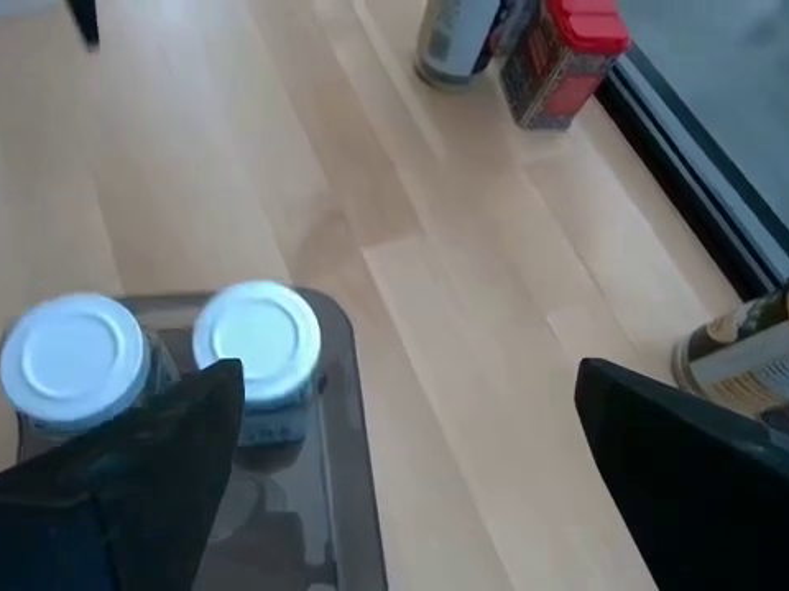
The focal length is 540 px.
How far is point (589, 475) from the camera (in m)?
0.30
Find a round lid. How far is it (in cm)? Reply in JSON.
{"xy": [73, 361], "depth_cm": 17.8}
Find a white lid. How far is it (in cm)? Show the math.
Position in the image: (255, 329)
Endpoints: (210, 302), (309, 374)
Size in pixels = √((309 - 210)² + (374 - 302)²) = 122 px
Real size ≈ 4.5 cm
Distance = focal length · real size / size in pixels = 540 · 4.5 / 122 = 19.9 cm
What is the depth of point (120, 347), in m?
0.18
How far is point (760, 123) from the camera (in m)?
1.78
